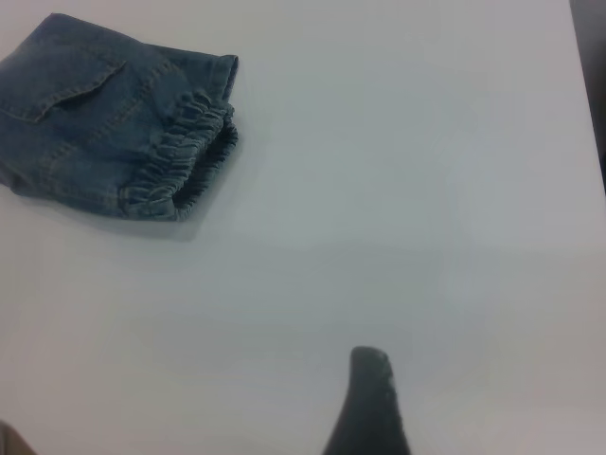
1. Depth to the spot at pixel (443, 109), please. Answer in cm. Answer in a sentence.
Looking through the camera, the spot at pixel (443, 109) is about 53.0cm away.
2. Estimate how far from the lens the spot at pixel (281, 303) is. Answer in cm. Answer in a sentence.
From the lens, the spot at pixel (281, 303) is about 44.0cm away.
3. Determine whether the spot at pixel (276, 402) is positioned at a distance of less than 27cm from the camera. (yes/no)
no
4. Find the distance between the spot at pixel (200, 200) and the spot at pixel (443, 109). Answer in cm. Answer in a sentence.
As the crow flies, the spot at pixel (200, 200) to the spot at pixel (443, 109) is 23.6cm.
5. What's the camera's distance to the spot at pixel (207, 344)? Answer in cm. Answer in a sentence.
From where the picture was taken, the spot at pixel (207, 344) is about 42.7cm away.
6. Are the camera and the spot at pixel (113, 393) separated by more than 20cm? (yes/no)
yes
